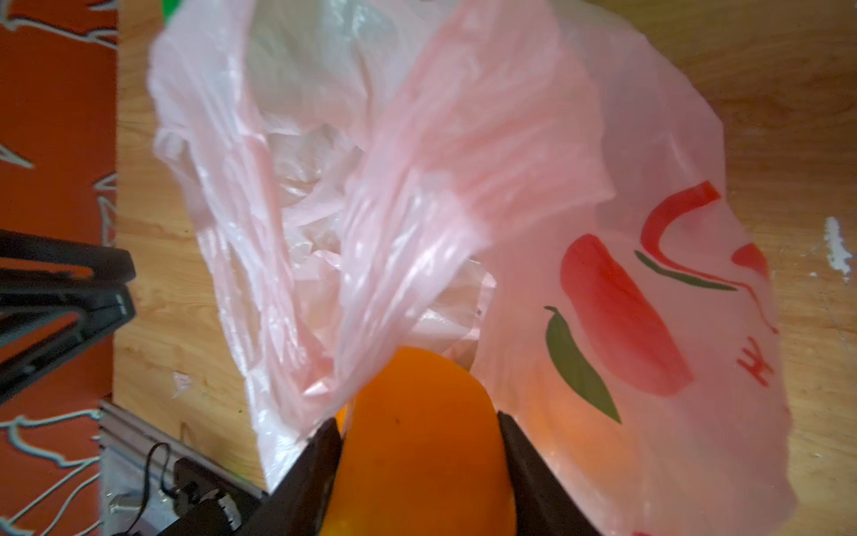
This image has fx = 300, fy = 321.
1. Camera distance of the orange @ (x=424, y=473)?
0.071 meters.
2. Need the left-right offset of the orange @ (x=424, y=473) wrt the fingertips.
Right by 0.002 meters.
